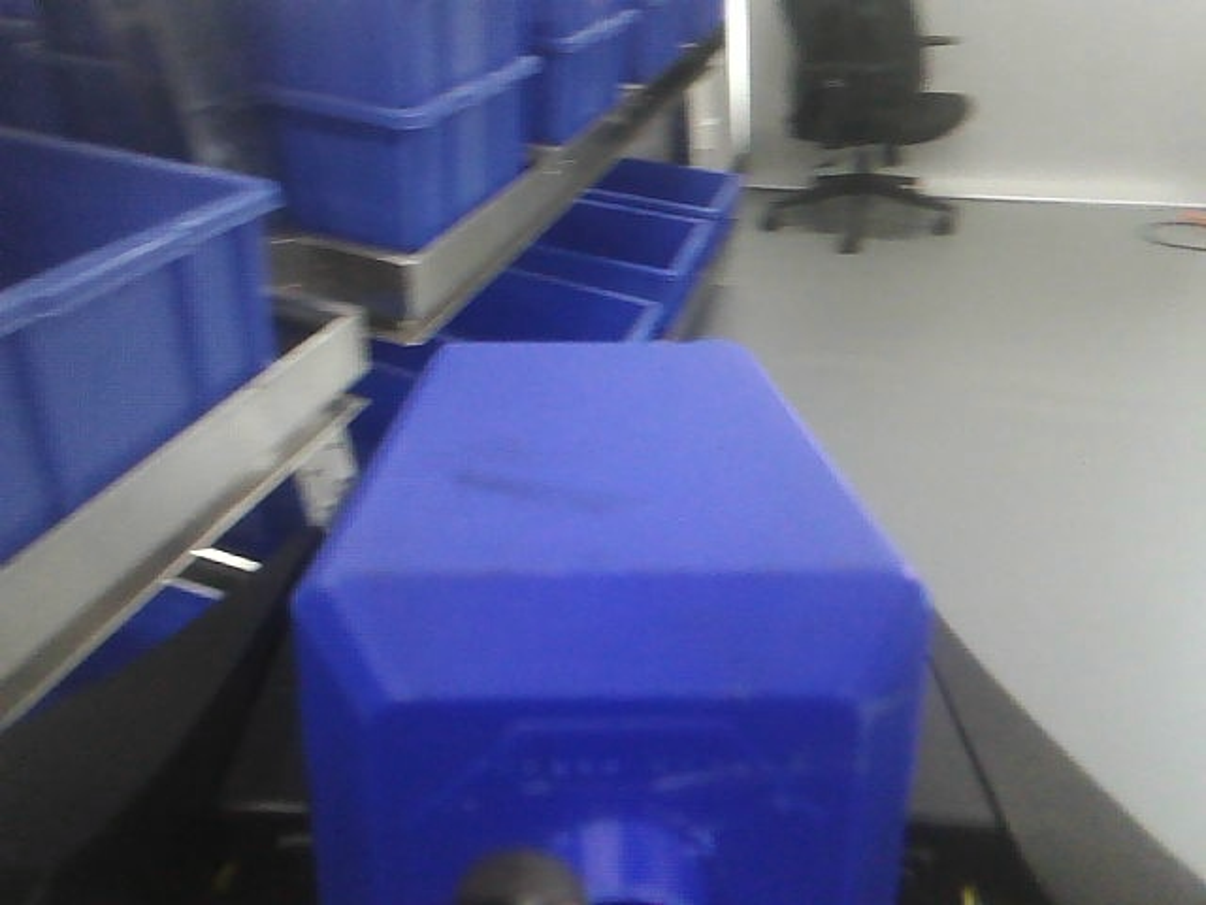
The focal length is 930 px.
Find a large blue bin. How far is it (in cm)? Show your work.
Position in the image: (609, 626)
Edge pixels: (294, 624), (928, 624)
Size in the image = 928 - 294 = 634 px
True size ≈ 4.8 cm
Distance from the camera = focal length * true size / size in the image = 930 * 4.8 / 634 = 7.0 cm
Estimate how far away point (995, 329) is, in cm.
244.0
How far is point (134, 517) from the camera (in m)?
0.683
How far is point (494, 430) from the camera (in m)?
0.098
